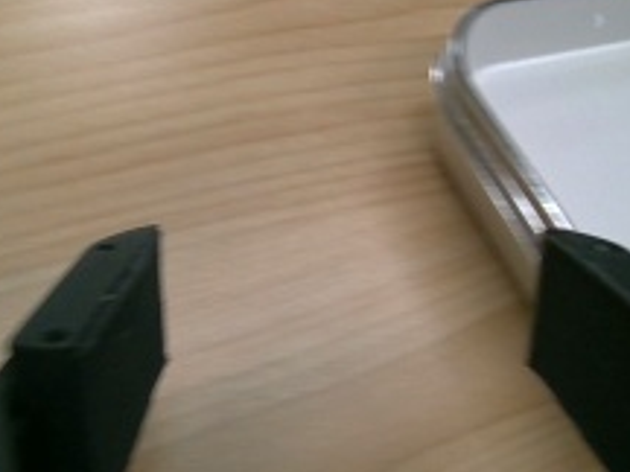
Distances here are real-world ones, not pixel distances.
What's the distance between point column 121, row 109 and point column 412, row 368? Reply in plain English. -> Around 9.6cm, point to point.
What's the distance between point column 567, row 65 and point column 217, row 83? Reply in plain English. -> Around 11.2cm, point to point.
What's the distance between point column 30, row 190 and point column 447, row 141? Reply in plain English. -> Around 10.2cm, point to point.
